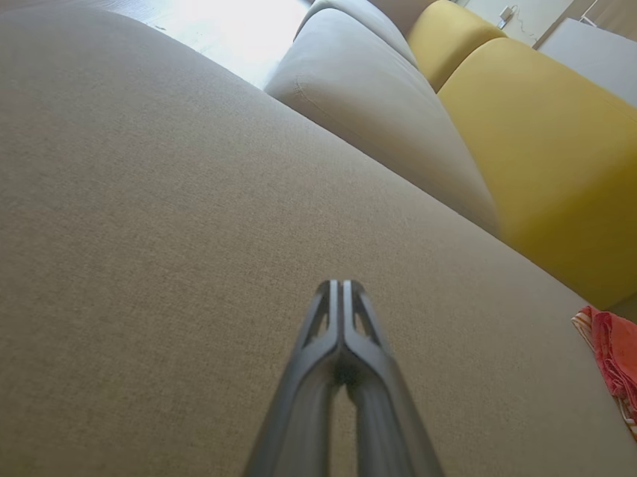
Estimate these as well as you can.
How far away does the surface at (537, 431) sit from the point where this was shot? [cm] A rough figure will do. 28
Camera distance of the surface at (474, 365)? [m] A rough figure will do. 0.29
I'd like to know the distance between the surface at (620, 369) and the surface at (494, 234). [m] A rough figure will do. 0.44
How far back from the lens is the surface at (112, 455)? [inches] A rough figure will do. 6
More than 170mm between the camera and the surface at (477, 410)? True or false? True
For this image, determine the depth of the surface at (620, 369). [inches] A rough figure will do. 16
